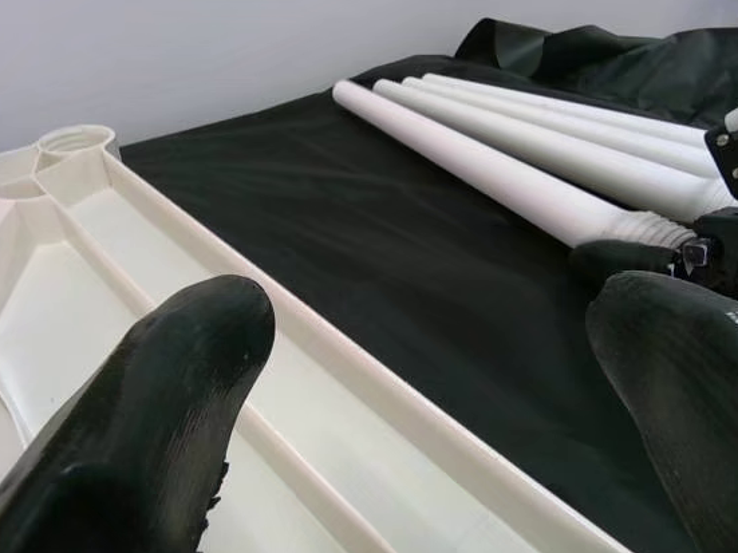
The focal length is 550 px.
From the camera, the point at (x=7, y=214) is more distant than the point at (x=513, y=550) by 161 mm.
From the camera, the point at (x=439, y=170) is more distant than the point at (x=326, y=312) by 157 mm.
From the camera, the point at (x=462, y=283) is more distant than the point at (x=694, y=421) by 251 mm.
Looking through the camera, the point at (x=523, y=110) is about 520 mm away.
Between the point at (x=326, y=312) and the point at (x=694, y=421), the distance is 237 mm.
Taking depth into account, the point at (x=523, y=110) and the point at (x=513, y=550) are 436 mm apart.
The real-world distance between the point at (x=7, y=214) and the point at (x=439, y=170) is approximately 309 mm.
